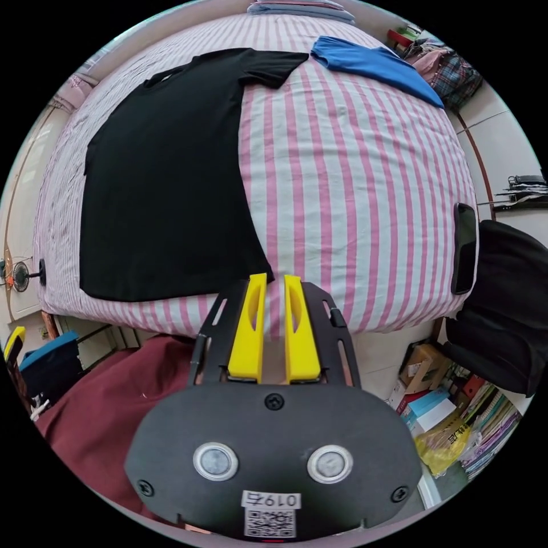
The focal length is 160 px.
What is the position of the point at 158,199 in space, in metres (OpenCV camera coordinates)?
(-0.265, -0.177, 0.276)

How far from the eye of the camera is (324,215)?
0.271 metres

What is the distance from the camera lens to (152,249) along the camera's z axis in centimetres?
29.2

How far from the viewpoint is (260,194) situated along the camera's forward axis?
27.3cm

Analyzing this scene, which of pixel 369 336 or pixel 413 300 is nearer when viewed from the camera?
pixel 413 300

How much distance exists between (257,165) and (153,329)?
1.499ft

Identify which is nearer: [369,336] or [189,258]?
[189,258]

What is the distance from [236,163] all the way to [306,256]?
0.761 ft

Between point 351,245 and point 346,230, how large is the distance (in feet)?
0.096

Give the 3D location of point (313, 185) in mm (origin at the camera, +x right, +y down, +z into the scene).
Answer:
(68, -172, 264)

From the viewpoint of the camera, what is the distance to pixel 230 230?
0.921 ft

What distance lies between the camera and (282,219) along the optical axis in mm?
277

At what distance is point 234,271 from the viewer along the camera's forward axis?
11.37 inches

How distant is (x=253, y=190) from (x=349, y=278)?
24.5cm

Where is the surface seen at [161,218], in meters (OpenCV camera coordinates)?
(-0.251, -0.129, 0.282)

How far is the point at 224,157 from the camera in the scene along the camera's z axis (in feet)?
0.858

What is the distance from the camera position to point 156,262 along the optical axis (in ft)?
0.967

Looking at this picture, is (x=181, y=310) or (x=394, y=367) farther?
(x=394, y=367)

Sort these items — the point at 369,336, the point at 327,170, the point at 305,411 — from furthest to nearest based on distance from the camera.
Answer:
the point at 369,336, the point at 327,170, the point at 305,411

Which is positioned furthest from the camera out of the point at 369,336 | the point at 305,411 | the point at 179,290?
the point at 369,336

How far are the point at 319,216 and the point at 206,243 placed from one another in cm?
21.7

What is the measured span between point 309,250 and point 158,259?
31.9cm

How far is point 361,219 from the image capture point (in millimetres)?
267
